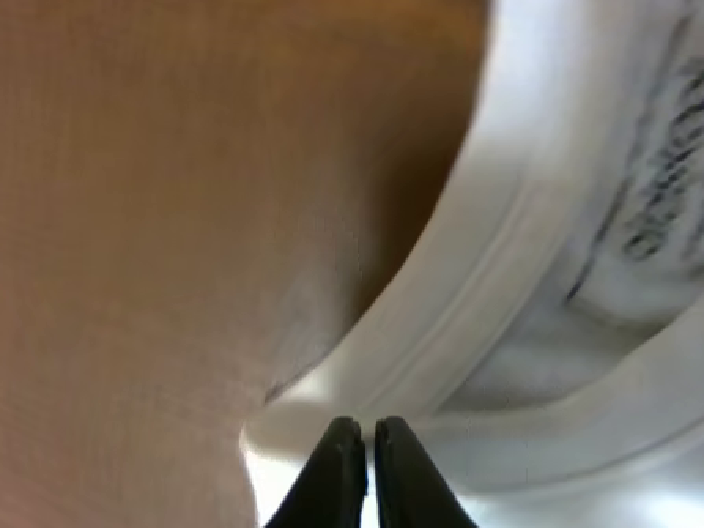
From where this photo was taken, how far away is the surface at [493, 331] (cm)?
8.9 cm
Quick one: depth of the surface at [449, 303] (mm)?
91 mm
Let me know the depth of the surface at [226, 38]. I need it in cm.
9.9 cm
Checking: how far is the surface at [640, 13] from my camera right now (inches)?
3.0 in
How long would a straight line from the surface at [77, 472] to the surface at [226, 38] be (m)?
0.106 m
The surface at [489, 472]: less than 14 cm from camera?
Yes
